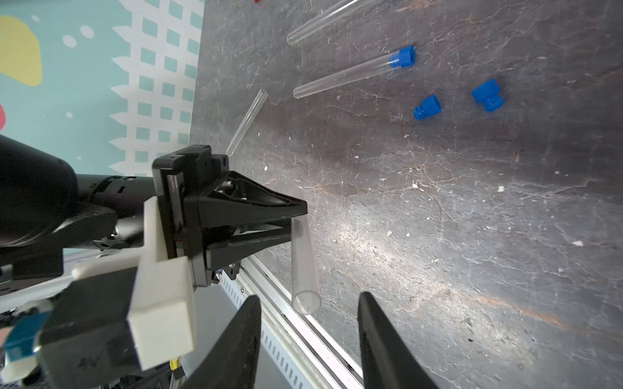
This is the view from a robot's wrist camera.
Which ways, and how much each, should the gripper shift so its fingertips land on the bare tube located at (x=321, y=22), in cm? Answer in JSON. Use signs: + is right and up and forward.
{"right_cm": 1.7, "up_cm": 14.3, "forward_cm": 29.0}
